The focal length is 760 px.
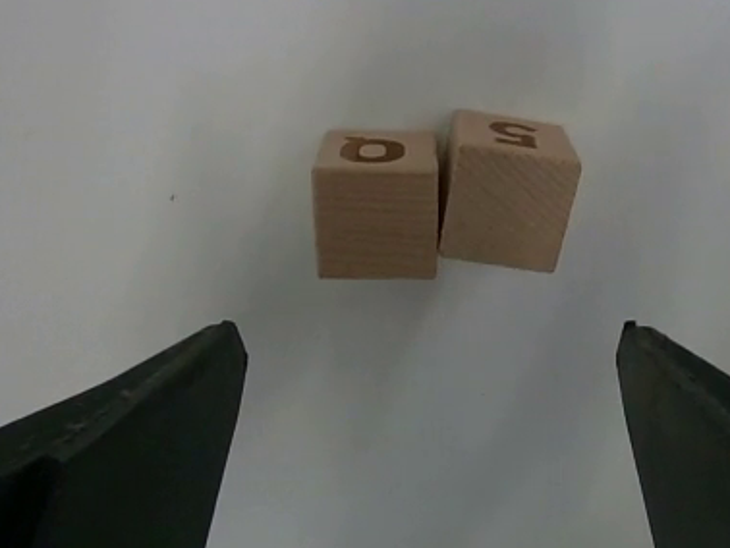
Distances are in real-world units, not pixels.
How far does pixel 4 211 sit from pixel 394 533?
16.0 centimetres

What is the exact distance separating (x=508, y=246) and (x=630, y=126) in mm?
49

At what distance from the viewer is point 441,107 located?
7.67 inches

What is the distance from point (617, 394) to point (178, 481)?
155mm

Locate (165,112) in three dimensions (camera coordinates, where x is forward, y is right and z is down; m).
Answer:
(0.202, -0.051, -0.042)

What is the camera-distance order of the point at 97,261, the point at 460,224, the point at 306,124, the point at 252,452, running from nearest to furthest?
the point at 460,224 → the point at 306,124 → the point at 97,261 → the point at 252,452

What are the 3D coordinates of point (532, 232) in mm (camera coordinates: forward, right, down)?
(179, 40, -10)

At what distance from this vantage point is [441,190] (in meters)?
0.19

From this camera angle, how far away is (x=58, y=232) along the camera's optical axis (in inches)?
8.71

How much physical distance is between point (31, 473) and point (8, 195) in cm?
15.3

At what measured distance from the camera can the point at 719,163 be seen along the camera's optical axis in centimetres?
19.5

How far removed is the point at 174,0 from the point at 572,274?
12.8 centimetres

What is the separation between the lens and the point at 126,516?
10.4 centimetres

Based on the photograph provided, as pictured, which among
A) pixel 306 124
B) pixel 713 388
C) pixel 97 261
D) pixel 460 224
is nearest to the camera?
pixel 713 388

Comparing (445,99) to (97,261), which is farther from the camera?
(97,261)

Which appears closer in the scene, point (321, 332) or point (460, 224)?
point (460, 224)

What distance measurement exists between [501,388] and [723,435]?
14.8 cm

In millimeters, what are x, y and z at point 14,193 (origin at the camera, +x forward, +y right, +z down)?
(216, -94, -22)

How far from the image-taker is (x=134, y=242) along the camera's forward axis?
22.1 cm

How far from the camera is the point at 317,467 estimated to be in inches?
10.04

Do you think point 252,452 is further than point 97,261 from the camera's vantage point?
Yes

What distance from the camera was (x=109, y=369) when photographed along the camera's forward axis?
0.794 ft

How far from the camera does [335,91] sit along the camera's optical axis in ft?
0.64
